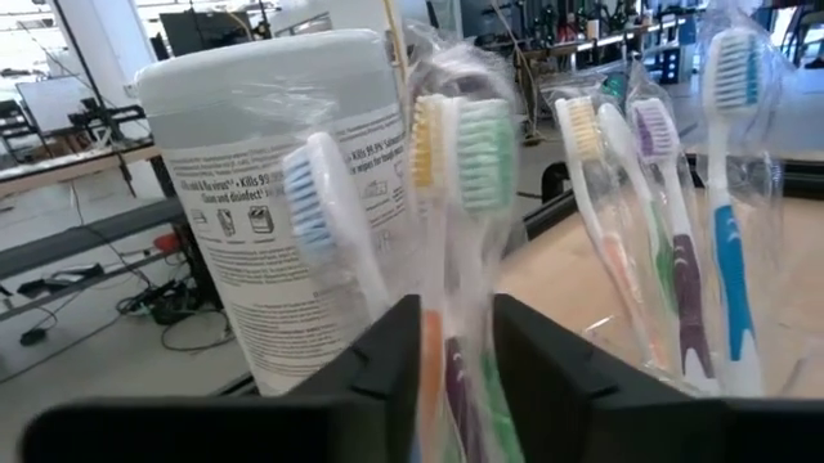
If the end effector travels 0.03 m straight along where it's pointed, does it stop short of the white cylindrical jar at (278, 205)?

Yes.

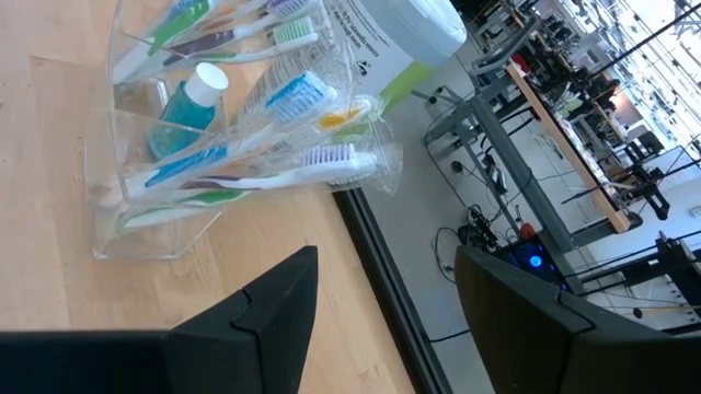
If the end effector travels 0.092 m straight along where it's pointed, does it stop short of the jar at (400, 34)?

Yes.

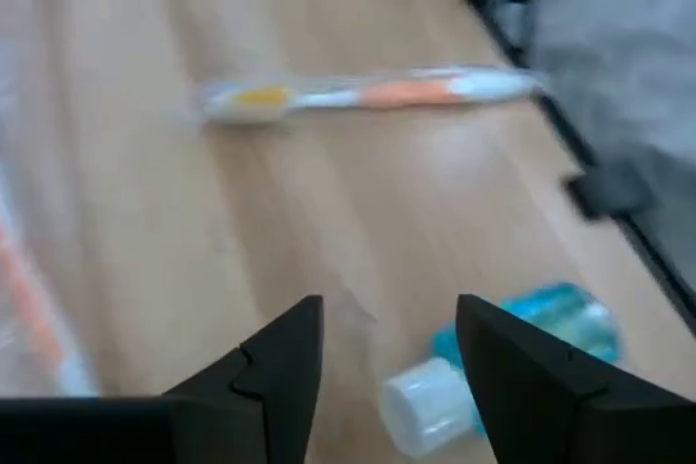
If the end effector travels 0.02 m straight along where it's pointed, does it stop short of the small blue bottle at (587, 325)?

Yes.

